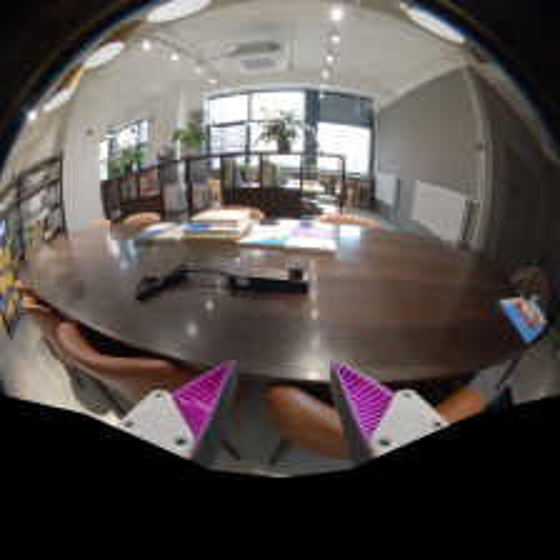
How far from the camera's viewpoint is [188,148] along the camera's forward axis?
6.807 ft

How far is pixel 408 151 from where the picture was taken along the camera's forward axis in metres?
3.302

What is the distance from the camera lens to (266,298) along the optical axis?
54.9 centimetres

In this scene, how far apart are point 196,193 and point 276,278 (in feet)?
6.626

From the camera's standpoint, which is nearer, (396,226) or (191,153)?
(191,153)

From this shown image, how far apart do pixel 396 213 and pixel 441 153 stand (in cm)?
216.3

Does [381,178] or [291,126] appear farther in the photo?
[381,178]

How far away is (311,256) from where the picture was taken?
2.539 feet

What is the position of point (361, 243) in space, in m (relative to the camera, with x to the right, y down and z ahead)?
(0.359, -0.158, 0.920)

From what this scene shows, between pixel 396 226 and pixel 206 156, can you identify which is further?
pixel 396 226

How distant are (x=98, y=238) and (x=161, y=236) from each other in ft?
2.163

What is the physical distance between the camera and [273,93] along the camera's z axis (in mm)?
4813

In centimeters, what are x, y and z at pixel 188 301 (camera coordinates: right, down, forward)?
(-23.5, 5.6, 52.6)

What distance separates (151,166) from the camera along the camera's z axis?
2.031m

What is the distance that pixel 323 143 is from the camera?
17.857ft

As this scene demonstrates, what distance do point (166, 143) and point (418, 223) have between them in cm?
731.3

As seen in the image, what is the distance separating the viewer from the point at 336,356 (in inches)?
15.23

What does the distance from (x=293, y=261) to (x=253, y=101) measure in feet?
22.847

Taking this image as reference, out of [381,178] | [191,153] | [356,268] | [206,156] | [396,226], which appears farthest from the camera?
[381,178]

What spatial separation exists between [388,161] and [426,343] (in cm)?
564.6

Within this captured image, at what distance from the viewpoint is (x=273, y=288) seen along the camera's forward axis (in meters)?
0.585

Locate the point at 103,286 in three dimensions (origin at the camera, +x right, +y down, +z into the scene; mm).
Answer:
(-616, 24, 573)

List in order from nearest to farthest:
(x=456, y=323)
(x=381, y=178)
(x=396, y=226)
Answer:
(x=456, y=323) → (x=396, y=226) → (x=381, y=178)
